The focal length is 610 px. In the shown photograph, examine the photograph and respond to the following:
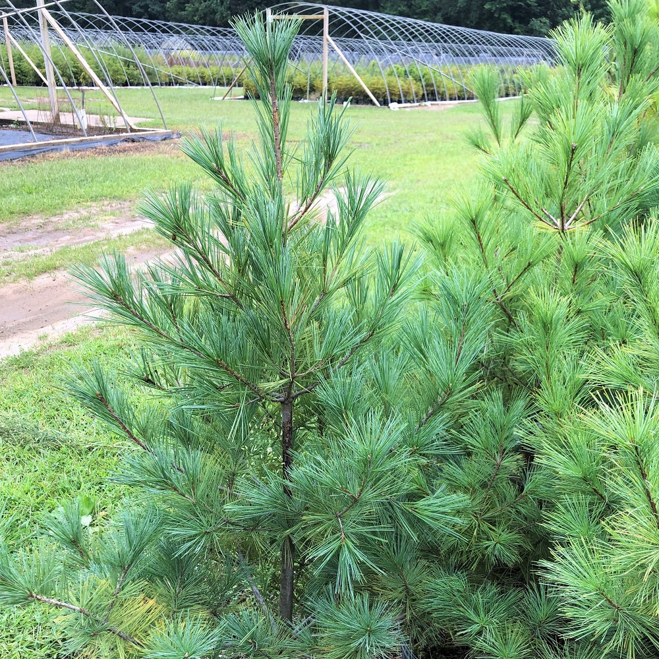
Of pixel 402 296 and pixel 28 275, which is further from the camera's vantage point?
pixel 28 275

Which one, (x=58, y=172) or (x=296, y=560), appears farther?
(x=58, y=172)

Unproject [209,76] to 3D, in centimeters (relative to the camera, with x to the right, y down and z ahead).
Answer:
(-620, -1310, 3184)

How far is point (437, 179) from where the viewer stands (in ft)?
35.3

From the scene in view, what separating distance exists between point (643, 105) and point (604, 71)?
24cm

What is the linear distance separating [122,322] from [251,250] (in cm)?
36

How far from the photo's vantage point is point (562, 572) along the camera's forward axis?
4.08 feet

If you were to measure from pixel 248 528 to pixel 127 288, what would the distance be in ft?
2.17

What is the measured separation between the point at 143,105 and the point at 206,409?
23958 millimetres

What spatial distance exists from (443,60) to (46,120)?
18.2m

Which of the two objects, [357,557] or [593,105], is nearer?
[357,557]

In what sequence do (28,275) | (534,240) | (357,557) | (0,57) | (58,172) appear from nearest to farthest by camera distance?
(357,557) < (534,240) < (28,275) < (58,172) < (0,57)

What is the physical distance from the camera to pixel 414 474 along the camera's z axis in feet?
5.14

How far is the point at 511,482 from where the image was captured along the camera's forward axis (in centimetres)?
187

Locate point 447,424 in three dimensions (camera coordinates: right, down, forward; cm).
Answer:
(31, 25, 162)

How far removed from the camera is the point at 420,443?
1.52 metres

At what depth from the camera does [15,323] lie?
542 centimetres

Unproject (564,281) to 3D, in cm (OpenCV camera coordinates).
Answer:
(72, -15, 189)

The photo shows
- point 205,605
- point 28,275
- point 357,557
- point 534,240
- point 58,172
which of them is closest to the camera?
point 357,557

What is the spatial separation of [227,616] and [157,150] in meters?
12.7

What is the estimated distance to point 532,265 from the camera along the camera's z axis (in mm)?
1910

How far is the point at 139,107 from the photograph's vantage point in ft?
72.7

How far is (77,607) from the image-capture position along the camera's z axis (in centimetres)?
134
